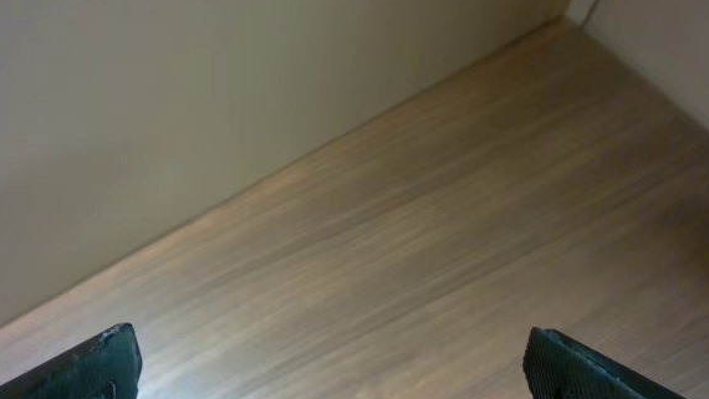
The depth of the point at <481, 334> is forty-three centimetres.
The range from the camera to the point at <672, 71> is fifty centimetres.
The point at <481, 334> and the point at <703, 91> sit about thirty-eight centimetres from each other.
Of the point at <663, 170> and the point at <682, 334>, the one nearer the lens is the point at <682, 334>.
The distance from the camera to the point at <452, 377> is forty-two centimetres.
